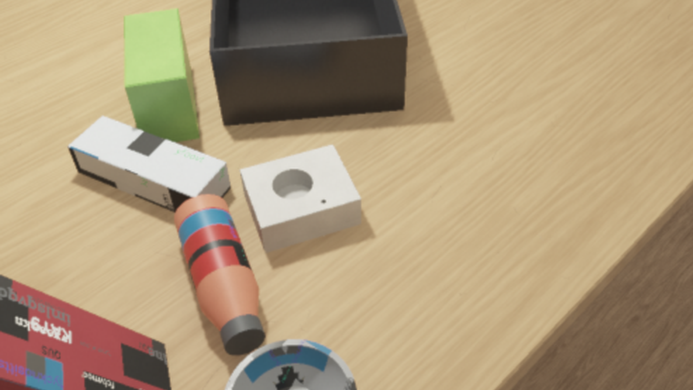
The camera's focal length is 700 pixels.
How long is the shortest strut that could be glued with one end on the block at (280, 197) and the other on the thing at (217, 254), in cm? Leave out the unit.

1.7

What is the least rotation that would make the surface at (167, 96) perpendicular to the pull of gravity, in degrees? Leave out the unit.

90

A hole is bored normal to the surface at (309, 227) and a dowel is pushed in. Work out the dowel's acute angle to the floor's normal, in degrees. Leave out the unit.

90

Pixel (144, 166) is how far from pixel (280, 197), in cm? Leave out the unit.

12.7

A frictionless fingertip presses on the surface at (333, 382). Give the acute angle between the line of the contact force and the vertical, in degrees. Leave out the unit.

56

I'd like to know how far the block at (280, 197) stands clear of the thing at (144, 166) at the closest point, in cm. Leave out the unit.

1.4

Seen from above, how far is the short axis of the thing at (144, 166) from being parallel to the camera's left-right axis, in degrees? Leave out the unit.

61

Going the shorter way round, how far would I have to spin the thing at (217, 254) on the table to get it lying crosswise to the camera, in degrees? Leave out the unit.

68

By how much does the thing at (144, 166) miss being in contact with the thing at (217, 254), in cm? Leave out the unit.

0.9

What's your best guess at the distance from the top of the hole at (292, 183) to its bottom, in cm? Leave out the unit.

2.0

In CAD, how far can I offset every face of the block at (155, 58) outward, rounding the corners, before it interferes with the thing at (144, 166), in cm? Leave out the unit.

0.6

